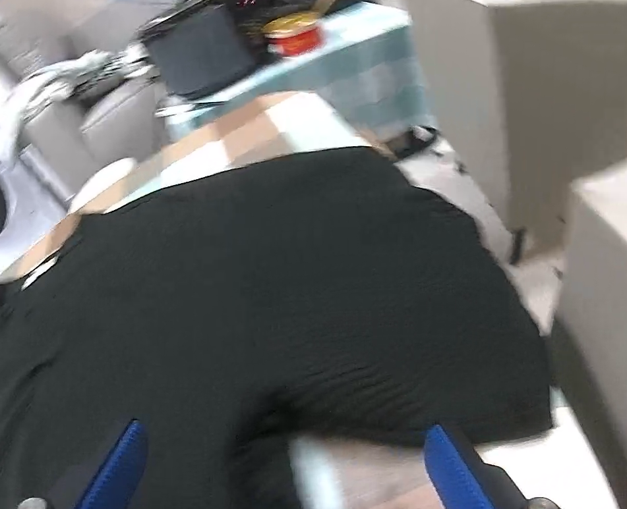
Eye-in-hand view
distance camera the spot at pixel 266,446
6.7 in
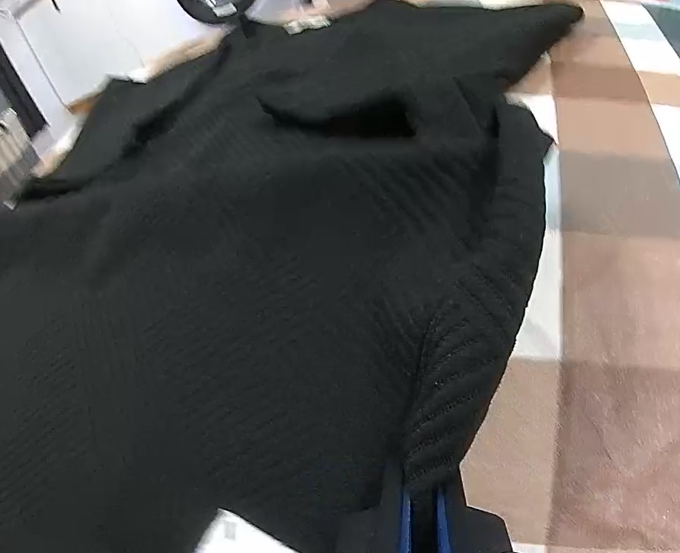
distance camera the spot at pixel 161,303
8.7 in
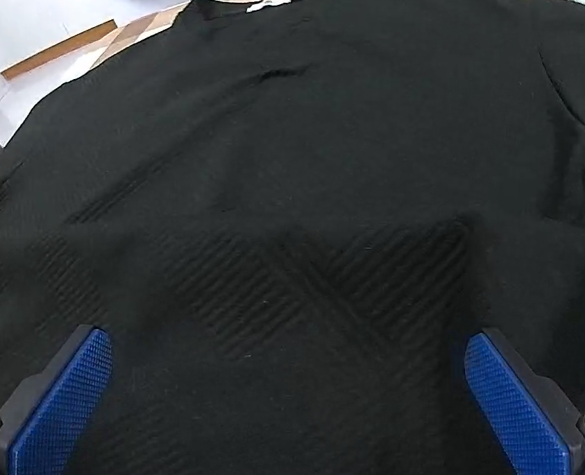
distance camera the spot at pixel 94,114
15.5 in
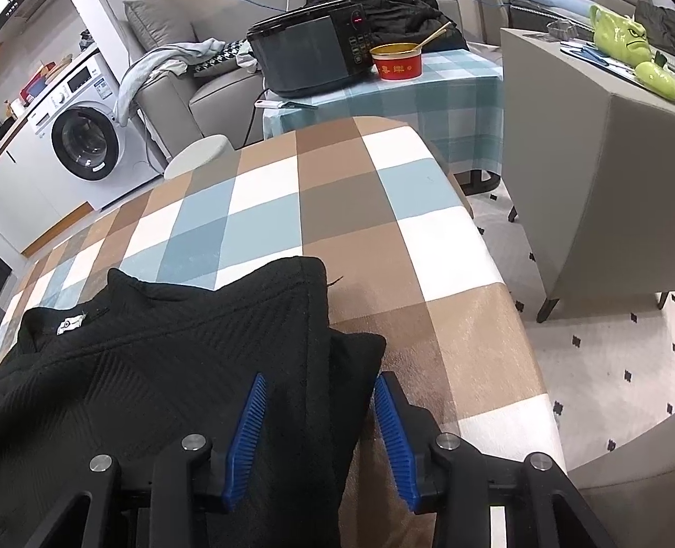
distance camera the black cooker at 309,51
23.7 in
